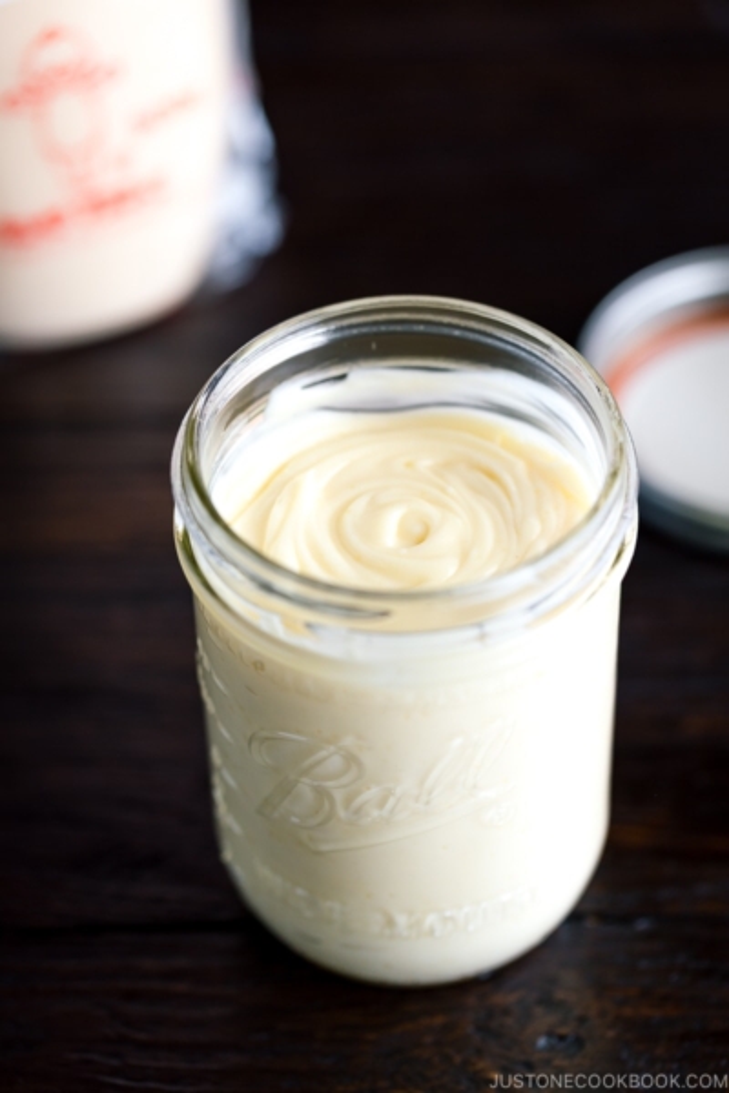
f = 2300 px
1. Give me the range from the camera to the glass mason jar at <409, 691>.
It's 434 millimeters away.
2. Find the distance between the glass mason jar at <409, 691> and the point at <37, 141>.
It comes to 238 millimeters.
3. How far into the scene is the white creamy liquid in jar at <405, 724>, counting from the camera?
It's about 440 millimeters away.
4. How much distance separates the camera from the white mayonnaise swirl at <403, 496>?
Roughly 473 millimeters from the viewpoint.
5. Depth reading at the jar mouth at <372, 602>?
422 millimeters.
6. whats closer to the camera the point at <37, 141> or the point at <312, 612>
It looks like the point at <312, 612> is nearer.
7. Need depth of the point at <394, 569> from the camera.
About 456 millimeters.
8. Quick one: depth of the point at <139, 780>?
Depth: 555 millimeters.
